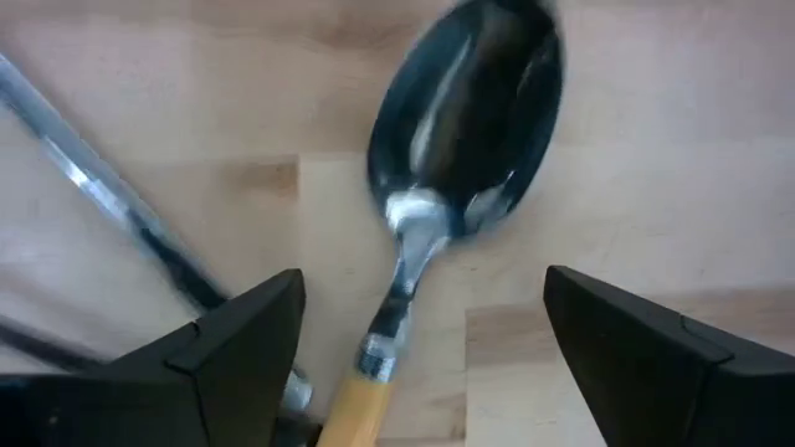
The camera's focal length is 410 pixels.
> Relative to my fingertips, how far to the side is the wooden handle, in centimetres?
left: 2.3
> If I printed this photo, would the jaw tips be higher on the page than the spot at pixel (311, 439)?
yes
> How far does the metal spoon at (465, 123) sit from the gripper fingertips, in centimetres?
4.4
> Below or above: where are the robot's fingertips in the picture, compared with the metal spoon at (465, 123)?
below
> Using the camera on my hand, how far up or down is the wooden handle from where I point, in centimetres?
down: 3.8
